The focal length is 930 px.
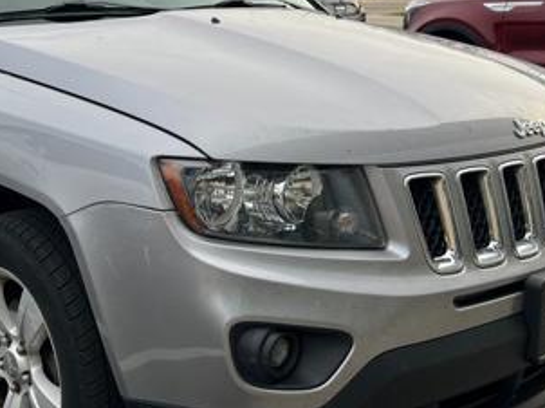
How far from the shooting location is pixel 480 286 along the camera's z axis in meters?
2.14

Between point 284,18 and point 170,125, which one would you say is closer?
point 170,125

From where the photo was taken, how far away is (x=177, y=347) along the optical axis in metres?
1.98

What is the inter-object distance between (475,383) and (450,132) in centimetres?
57

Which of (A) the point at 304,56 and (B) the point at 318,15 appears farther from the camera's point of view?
(B) the point at 318,15

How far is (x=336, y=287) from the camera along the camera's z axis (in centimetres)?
196

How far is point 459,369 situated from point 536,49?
21.3 feet

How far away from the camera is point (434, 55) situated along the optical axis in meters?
2.81

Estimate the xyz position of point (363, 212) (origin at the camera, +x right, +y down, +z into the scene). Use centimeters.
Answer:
(19, 2, 205)

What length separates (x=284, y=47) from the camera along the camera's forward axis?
2.60m

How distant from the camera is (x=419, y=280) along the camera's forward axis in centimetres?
205

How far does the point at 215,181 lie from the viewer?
6.51 feet

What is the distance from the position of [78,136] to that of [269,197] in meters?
0.48

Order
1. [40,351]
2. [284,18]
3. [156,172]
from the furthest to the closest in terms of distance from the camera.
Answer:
[284,18] > [40,351] > [156,172]

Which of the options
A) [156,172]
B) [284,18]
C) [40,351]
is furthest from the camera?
[284,18]

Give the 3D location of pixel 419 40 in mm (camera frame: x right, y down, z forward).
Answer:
(482, -541, 3112)

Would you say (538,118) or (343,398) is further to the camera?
(538,118)

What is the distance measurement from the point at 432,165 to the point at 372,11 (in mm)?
31031

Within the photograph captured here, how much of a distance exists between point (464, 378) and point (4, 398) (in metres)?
1.25

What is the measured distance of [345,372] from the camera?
199 centimetres

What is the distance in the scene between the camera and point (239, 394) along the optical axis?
197 centimetres

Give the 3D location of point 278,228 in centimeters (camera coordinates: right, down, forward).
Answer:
(1, 5, 200)

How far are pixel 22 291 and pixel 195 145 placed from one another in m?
0.68
